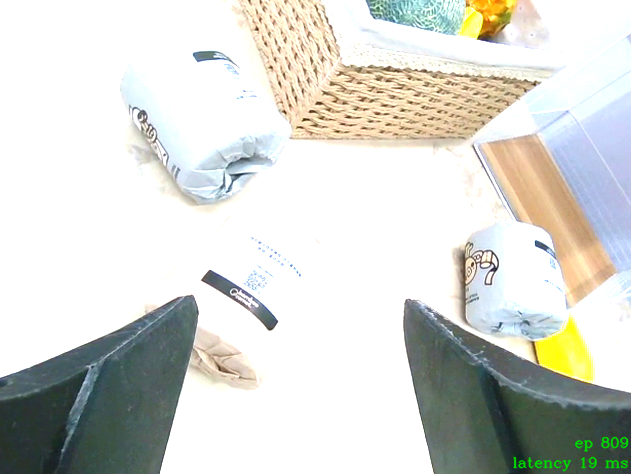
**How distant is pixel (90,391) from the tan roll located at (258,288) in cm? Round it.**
about 20cm

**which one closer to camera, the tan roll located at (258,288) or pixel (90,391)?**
pixel (90,391)

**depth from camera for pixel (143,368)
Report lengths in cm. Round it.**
about 10cm

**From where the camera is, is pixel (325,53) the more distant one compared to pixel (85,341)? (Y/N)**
Y

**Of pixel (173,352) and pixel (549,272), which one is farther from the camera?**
pixel (549,272)

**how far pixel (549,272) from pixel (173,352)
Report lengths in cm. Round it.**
about 46cm

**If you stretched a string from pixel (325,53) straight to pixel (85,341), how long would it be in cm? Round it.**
about 34cm

